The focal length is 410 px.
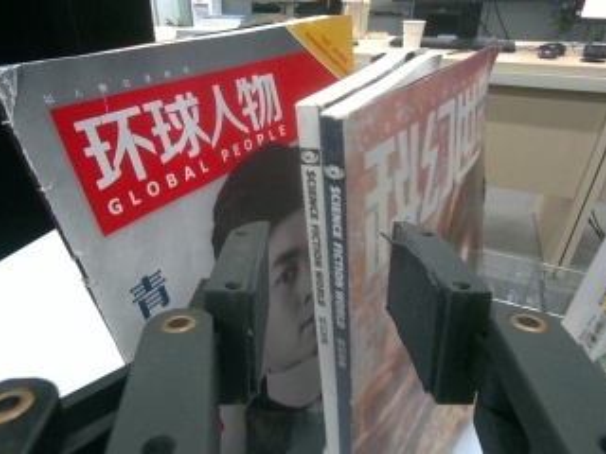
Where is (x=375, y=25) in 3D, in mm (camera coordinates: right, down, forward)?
(333, -923, 1887)

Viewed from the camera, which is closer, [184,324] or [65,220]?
[184,324]

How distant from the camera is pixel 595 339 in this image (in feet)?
0.844

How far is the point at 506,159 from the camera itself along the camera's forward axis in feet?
4.484

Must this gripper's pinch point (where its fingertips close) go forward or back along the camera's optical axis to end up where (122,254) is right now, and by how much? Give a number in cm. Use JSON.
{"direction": "forward", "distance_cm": 5.0}

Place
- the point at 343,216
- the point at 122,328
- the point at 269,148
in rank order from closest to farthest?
the point at 343,216 < the point at 122,328 < the point at 269,148

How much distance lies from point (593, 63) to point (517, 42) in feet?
1.379

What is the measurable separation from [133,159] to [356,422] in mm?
135

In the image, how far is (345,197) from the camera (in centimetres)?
11.9

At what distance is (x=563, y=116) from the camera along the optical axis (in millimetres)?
1249

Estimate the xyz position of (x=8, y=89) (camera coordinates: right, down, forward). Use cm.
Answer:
(-9.4, -4.4, 12.8)

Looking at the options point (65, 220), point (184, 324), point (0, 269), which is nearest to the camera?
point (184, 324)

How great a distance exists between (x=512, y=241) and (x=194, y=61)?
1.792 meters

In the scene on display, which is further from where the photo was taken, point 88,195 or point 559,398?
point 88,195

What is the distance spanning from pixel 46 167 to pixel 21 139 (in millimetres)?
11

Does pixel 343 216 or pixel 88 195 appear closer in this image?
pixel 343 216

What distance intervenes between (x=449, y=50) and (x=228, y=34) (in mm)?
1432

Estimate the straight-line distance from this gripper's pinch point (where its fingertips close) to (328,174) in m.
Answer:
0.023

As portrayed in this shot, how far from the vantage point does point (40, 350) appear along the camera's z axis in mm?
372

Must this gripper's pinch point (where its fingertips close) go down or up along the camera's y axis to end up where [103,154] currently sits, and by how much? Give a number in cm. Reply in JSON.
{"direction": "up", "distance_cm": 3.5}

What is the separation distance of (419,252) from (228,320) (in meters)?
0.042

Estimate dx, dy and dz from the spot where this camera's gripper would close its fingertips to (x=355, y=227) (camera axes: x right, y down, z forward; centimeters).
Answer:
(1.0, -0.7, 1.3)

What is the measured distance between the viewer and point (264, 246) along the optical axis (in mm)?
92

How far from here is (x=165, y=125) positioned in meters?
0.178

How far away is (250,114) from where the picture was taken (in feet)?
0.727

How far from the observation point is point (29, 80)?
5.23 inches

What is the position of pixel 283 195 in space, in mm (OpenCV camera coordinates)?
(-12, -19, 246)
